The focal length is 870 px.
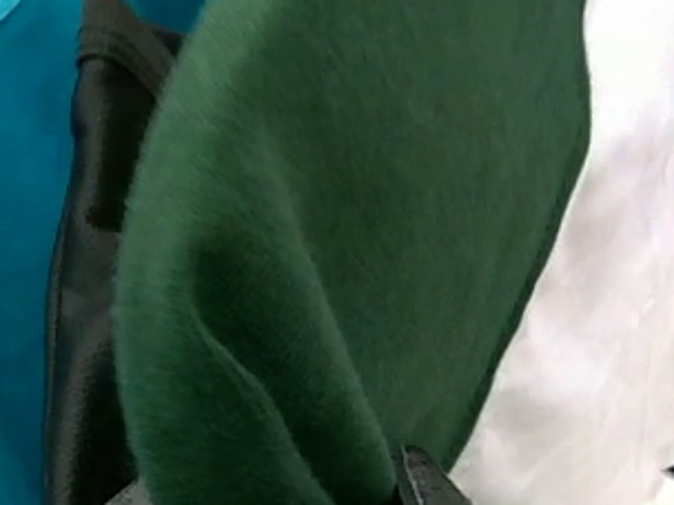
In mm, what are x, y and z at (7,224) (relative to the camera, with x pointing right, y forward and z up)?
(-79, 211, 6)

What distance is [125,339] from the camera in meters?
0.090

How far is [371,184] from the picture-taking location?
127mm

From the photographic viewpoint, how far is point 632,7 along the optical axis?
0.806 feet

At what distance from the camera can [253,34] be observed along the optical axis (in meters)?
0.102

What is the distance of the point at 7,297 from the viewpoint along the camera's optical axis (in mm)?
208

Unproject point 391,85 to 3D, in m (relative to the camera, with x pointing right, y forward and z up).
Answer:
(0.008, 0.128, 0.023)

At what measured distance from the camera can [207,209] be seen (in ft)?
0.308

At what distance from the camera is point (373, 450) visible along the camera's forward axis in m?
0.118

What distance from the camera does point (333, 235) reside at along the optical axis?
0.395 ft

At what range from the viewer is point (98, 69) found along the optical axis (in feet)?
0.617

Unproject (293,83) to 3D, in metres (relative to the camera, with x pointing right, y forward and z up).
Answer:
(-0.005, 0.109, 0.020)
